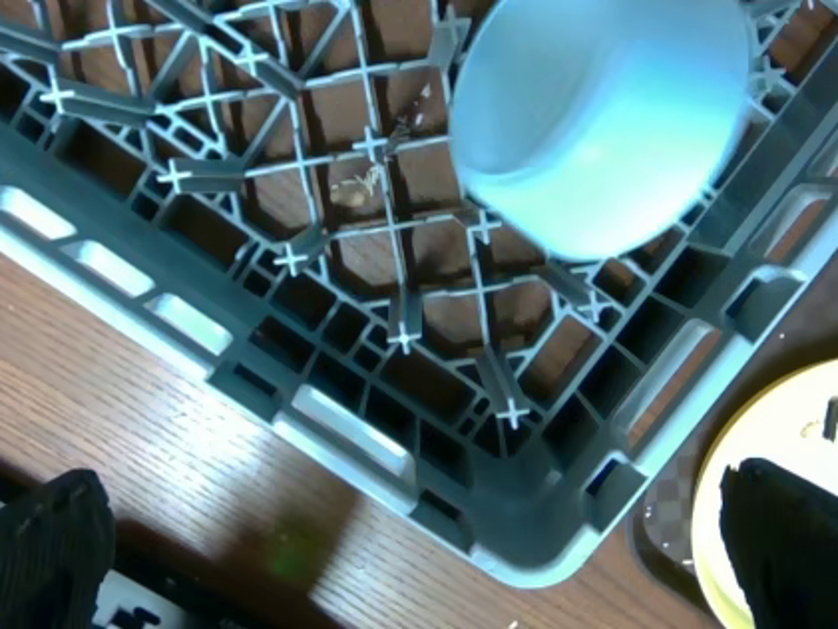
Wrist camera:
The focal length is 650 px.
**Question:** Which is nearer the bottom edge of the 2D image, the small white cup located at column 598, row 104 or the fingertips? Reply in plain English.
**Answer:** The fingertips are nearer the bottom of the 2D image than the small white cup located at column 598, row 104.

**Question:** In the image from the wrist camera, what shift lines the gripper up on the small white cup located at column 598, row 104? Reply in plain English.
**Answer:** The planar move that aligns the end effector with the small white cup located at column 598, row 104 is 0.066 m to the right and 0.026 m up.

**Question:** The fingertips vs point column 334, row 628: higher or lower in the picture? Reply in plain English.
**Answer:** The fingertips are higher in the picture.

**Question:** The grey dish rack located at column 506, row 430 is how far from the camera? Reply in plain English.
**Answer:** The depth at the grey dish rack is 0.339 m.

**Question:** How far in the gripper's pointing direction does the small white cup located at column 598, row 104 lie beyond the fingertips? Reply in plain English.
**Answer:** The small white cup located at column 598, row 104 lies ahead of the gripper tips, along the gripper axis, by 0.154 m.

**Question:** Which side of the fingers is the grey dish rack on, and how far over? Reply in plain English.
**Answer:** Lining my fingers up with the grey dish rack takes a sideways move of 0.053 m to the right.

